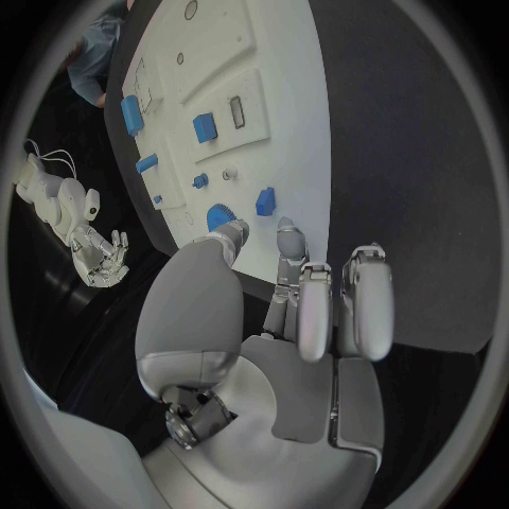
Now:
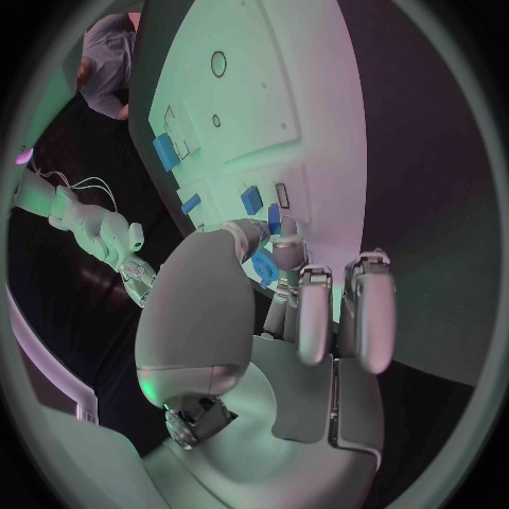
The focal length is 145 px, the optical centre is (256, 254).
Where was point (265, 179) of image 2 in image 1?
[220, 99]
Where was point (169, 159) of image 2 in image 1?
[133, 120]
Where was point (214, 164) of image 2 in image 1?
[174, 111]
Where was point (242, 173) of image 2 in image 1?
[198, 104]
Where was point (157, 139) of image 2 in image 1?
[125, 100]
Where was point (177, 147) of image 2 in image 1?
[142, 103]
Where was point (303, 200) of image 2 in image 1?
[259, 108]
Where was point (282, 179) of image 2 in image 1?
[237, 92]
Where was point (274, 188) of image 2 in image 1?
[228, 105]
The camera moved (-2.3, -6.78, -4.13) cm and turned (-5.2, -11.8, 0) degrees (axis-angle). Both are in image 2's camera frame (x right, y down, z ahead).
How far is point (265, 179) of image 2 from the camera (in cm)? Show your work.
Match in image 1: (220, 99)
Lens distortion: too large to triangulate
Depth by eye ≈ 14.1 cm
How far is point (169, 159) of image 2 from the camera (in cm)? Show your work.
Match in image 1: (133, 120)
Lens distortion: too large to triangulate
Depth by eye ≈ 22.4 cm
